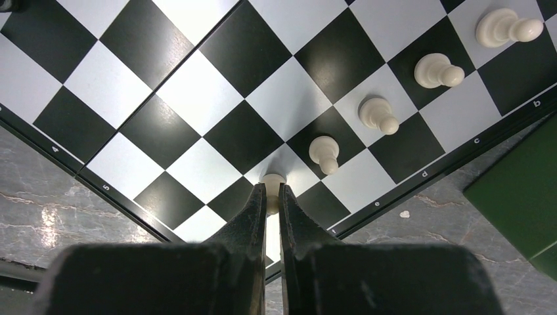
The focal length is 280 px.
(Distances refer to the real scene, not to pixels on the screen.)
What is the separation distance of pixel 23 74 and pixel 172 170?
8.4 centimetres

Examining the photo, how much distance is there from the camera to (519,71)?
136 mm

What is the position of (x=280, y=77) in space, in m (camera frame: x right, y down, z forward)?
(0.001, -0.039, 0.137)

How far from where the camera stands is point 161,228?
7.12 inches

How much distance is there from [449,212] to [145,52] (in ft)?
0.690

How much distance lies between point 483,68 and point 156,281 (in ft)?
0.536

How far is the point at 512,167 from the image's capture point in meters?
0.164

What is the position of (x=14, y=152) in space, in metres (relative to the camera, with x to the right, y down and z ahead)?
(-0.163, -0.003, 0.174)

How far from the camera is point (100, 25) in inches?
4.99

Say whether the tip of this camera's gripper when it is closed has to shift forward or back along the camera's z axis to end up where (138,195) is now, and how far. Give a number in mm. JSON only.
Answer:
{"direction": "forward", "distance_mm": 20}

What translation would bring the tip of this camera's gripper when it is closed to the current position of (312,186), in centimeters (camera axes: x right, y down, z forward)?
(2.3, -0.1, 1.6)

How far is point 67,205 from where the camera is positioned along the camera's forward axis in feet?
0.632

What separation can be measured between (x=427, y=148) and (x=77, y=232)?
24.0cm

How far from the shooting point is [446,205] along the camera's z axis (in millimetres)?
192

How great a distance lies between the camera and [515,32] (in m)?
0.111

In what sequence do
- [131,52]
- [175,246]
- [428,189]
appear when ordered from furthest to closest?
[428,189] > [131,52] > [175,246]

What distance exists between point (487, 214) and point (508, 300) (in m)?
0.137

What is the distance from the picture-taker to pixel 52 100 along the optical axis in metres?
0.143

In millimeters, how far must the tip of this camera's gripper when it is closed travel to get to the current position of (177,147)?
58

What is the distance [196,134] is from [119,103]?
41mm

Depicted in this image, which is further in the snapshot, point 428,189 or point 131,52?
point 428,189

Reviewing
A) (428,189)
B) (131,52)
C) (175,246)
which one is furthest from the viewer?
(428,189)

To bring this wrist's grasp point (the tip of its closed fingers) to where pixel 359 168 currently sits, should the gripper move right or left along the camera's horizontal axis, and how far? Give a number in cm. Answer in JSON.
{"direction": "right", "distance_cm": 4.9}

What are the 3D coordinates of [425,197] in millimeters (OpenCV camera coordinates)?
(99, 26, 189)

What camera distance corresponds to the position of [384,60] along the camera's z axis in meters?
0.133

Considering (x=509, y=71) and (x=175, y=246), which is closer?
(x=175, y=246)
